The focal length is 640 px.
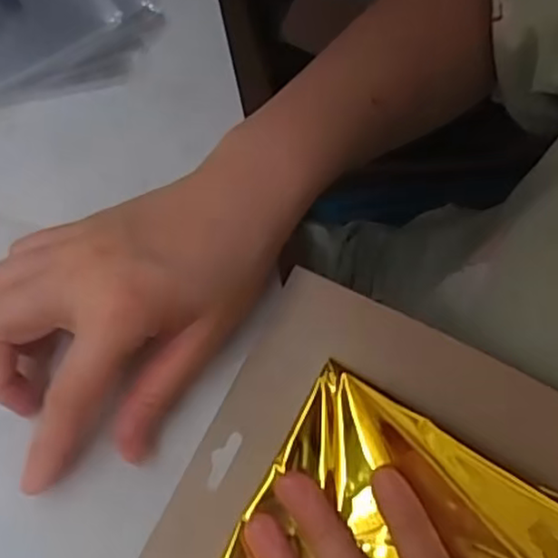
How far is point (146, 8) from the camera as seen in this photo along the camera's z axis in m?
0.35

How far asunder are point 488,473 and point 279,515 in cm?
8.8

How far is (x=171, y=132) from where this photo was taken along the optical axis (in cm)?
33.8

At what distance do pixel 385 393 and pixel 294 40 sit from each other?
681 mm

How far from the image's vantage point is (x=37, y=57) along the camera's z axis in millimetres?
332

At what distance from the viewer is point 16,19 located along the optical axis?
333 millimetres

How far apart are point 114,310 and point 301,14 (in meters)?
0.71

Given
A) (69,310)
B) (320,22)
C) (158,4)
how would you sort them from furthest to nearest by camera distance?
(320,22) → (158,4) → (69,310)

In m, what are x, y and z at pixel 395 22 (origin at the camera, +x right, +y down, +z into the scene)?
(0.057, -0.133, 0.339)

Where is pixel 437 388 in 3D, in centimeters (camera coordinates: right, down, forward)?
(6.1, 4.4, 28.0)

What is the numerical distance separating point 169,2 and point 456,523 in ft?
0.95

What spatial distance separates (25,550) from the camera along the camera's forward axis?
0.27 metres

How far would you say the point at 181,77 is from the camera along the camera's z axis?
1.128 ft

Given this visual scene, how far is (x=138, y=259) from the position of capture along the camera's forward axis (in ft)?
0.82

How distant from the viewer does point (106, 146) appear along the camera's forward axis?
1.087ft

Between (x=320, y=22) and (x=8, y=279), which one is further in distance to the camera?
(x=320, y=22)

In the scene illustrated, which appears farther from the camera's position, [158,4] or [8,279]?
[158,4]

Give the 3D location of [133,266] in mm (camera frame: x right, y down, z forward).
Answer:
(-59, -5, 249)

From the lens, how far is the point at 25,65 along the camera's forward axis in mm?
329

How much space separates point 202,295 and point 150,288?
0.080 feet

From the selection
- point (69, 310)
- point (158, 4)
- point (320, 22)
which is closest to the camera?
point (69, 310)

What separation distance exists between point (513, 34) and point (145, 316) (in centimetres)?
22.4
